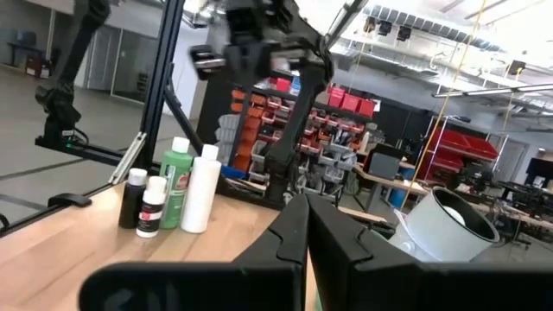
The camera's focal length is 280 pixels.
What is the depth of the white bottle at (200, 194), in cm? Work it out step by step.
Physical size ≈ 16.3 cm
Edge pixels: (192, 232), (211, 145)
Size in pixels = √((211 − 192)² + (232 − 145)²) = 89 px
Distance from the camera = focal length × physical size / size in pixels = 280 × 16.3 / 89 = 51.3 cm
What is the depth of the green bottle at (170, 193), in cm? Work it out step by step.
Physical size ≈ 16.7 cm
Edge pixels: (164, 228), (182, 137)
Size in pixels = √((182 − 164)² + (228 − 137)²) = 93 px
Distance from the camera = focal length × physical size / size in pixels = 280 × 16.7 / 93 = 50.3 cm
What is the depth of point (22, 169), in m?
2.343
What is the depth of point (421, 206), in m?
0.442
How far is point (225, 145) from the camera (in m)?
2.738
